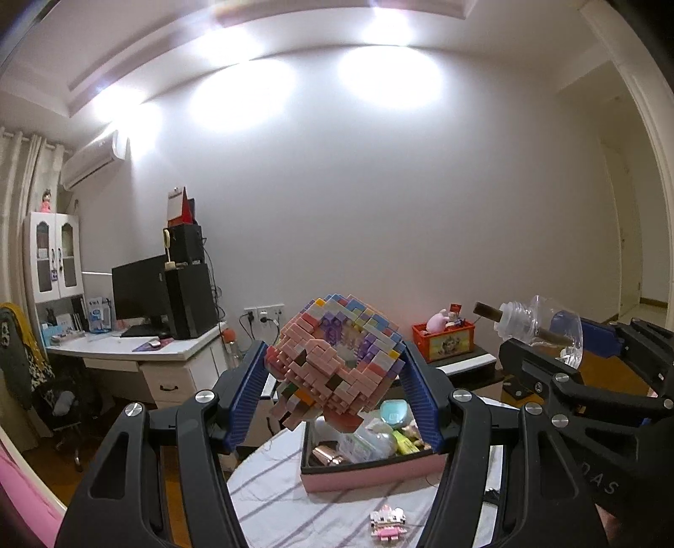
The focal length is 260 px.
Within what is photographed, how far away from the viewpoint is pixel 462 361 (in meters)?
1.177

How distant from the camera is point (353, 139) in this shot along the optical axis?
138.2 cm

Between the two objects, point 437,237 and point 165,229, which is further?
point 437,237

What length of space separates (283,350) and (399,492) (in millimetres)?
343

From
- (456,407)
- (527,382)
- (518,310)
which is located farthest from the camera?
(518,310)

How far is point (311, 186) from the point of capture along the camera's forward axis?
1403mm

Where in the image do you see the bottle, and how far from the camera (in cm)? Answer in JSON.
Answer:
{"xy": [544, 327], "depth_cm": 10.9}

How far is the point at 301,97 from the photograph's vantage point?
135.2 centimetres

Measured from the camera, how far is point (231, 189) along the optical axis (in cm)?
139.5

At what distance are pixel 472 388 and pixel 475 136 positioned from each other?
5.169ft

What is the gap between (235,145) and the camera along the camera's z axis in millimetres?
1373

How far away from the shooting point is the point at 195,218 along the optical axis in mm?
1292

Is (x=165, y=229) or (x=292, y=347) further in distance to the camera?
(x=165, y=229)

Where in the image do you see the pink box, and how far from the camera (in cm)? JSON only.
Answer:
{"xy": [371, 474], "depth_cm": 28.3}

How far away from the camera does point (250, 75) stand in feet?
4.362

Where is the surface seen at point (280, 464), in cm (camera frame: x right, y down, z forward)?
(-8.4, 31.6, 35.1)

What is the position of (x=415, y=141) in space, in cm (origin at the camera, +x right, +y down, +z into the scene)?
(52.0, -83.7, 138.7)

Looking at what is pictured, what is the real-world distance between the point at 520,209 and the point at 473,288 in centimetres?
70.2

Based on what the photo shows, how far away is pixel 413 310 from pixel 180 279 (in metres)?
1.278

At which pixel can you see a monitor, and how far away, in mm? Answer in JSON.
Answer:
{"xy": [139, 295], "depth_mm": 1272}
